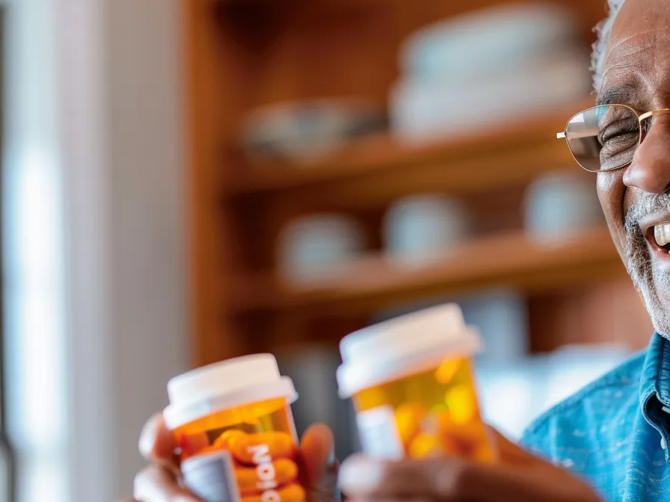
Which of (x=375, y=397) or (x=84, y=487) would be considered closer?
(x=375, y=397)

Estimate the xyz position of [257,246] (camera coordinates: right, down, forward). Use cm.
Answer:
(-18, -1, 292)

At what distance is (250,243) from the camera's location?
290 cm

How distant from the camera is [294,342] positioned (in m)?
2.84

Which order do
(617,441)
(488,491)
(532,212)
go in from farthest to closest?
1. (532,212)
2. (617,441)
3. (488,491)

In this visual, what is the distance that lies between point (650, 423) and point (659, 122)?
0.85ft

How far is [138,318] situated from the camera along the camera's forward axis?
263 centimetres

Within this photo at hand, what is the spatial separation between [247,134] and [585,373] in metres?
0.95

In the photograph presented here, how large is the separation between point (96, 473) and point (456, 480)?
1.91m

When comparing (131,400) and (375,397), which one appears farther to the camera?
(131,400)

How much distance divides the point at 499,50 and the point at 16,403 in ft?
3.90

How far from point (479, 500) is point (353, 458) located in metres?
0.08

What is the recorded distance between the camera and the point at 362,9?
2818mm

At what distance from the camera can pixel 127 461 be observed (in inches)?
101

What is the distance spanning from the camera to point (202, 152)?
9.05 feet

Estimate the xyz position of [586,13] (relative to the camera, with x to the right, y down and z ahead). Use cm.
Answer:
(51, -48, 248)

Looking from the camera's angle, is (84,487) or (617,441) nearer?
(617,441)

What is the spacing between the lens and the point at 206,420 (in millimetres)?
923

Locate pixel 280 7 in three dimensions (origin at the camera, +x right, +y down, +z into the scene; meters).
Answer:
(-0.13, -0.57, 2.90)

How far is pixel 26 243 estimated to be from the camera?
253 centimetres

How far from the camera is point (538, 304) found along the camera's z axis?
257 centimetres

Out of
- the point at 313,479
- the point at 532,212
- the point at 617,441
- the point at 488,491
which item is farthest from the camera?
the point at 532,212

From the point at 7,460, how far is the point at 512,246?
42.8 inches
